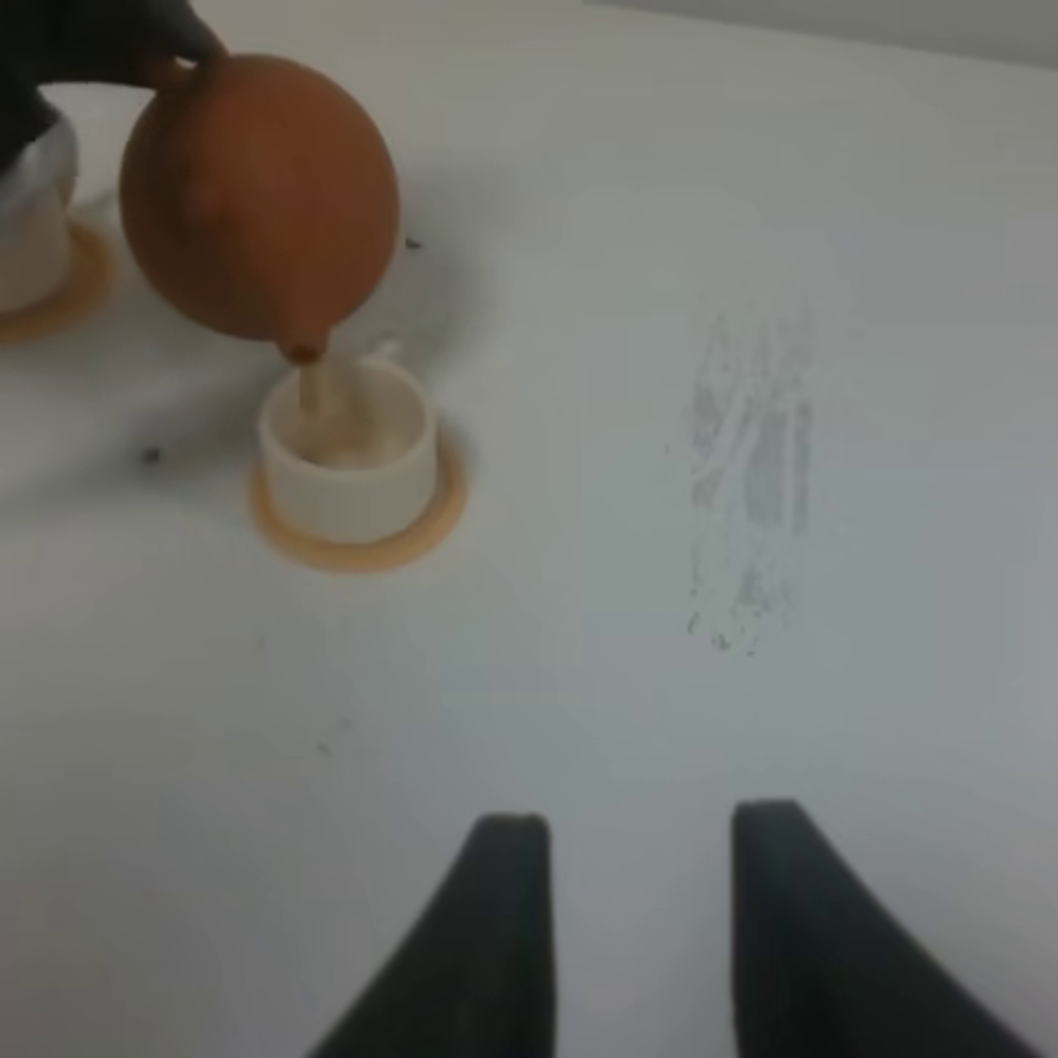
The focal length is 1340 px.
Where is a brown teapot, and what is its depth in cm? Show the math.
Pixel: (261, 197)
Edges: (198, 322), (321, 76)
Size in pixels = √((321 − 198)² + (322 − 76)²) = 275 px
Actual size ≈ 8.0 cm
Distance = focal length × actual size / size in pixels = 1340 × 8.0 / 275 = 39.0 cm
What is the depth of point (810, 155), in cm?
62.9
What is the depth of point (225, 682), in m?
0.42
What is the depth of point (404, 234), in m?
0.57
